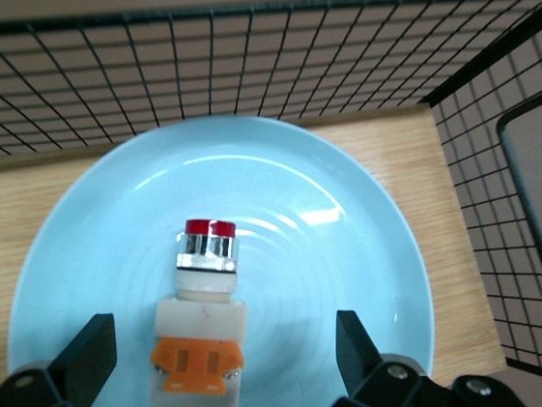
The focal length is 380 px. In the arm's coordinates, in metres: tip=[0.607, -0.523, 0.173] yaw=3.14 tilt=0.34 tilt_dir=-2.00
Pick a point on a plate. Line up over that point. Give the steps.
Plate: at (328, 245)
Going straight down, the gripper lands at: (225, 316)
Gap right in the image ≈ 0.059 m
Gap up in the image ≈ 0.033 m
Image right, in the arm's axes = (cos(yaw), sin(yaw)) = (cos(3.14), sin(3.14)) = (-1.000, 0.002)
Image up, in the arm's axes = (-sin(yaw), cos(yaw)) = (-0.002, -1.000)
Move = gap right × image right + gap up × image up = 0.059 × (-1.000, 0.002) + 0.033 × (-0.002, -1.000) = (-0.059, -0.033) m
New position = tip + move = (0.607, -0.523) + (-0.059, -0.033) = (0.548, -0.556) m
Distance to move = √((-0.059)² + (-0.033)²) = 0.068 m
Lined up before the move (within 0.02 m)? 0.068 ≥ 0.02, so no
